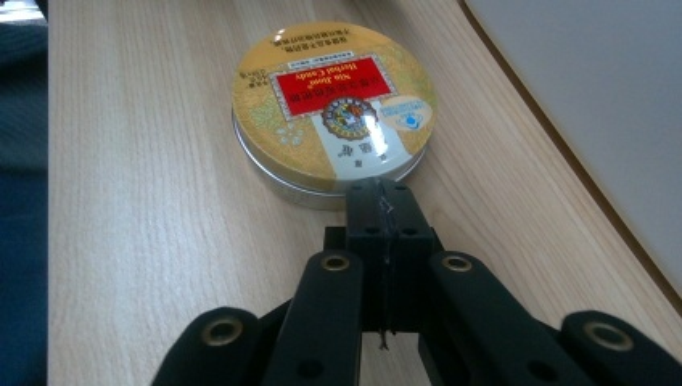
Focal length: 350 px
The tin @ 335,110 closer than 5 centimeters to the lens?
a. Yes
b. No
b.
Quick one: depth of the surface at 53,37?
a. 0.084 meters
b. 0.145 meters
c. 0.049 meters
b.
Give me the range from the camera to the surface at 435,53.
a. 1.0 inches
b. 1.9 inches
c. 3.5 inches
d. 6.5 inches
d.
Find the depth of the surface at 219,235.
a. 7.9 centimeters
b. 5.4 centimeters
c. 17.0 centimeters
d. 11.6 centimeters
d.
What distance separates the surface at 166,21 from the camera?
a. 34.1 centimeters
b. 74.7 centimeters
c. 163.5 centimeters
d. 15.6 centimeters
d.
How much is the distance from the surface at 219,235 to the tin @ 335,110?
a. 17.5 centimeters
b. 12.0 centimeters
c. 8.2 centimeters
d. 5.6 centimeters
d.
